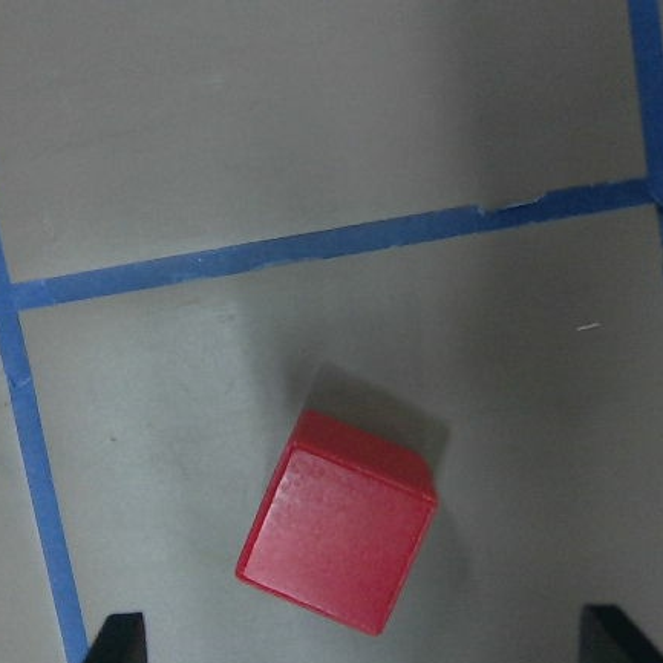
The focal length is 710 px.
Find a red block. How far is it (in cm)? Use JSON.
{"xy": [351, 501], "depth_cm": 21.0}
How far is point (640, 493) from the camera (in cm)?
25.4
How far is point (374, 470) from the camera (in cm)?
21.1
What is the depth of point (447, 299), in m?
0.25
